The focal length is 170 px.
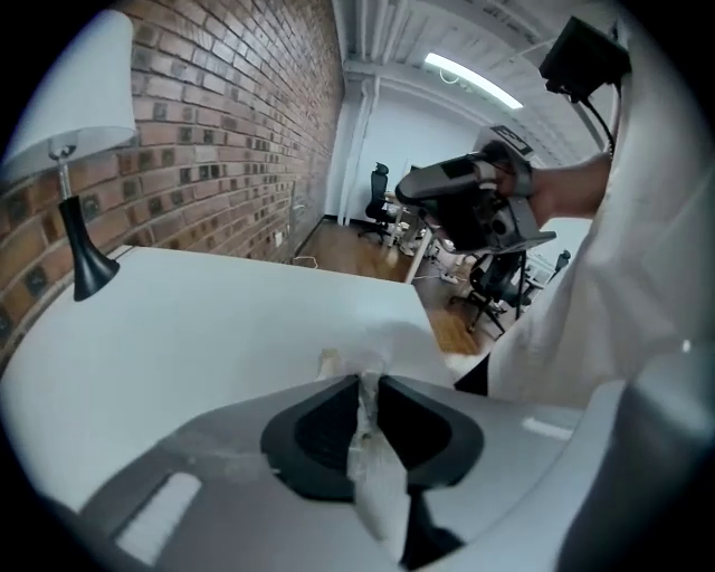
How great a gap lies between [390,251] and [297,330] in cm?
225.9

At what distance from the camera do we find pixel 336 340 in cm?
14.6

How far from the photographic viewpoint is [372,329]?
16.6cm

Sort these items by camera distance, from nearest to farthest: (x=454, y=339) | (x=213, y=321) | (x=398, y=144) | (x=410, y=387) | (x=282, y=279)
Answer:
(x=410, y=387) → (x=213, y=321) → (x=282, y=279) → (x=454, y=339) → (x=398, y=144)

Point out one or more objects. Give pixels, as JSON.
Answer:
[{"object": "white-shaded lamp", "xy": [78, 101]}, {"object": "crumpled white tissue", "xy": [375, 479]}]

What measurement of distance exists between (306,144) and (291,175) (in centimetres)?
43.1

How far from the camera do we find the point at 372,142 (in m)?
2.12

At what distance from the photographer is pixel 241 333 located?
125mm

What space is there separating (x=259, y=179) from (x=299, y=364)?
0.96 m

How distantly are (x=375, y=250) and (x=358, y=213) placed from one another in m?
1.04

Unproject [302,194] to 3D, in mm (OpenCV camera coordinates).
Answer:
(-570, -896, 1400)

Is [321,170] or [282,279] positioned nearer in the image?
[282,279]

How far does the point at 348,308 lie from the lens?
18.1 cm

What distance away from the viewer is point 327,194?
259.9cm

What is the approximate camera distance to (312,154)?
4.466 ft

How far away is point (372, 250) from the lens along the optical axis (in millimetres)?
2178

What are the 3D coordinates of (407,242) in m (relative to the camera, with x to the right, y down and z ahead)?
(0.620, -0.680, 2.302)

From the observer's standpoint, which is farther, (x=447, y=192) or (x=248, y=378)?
(x=447, y=192)
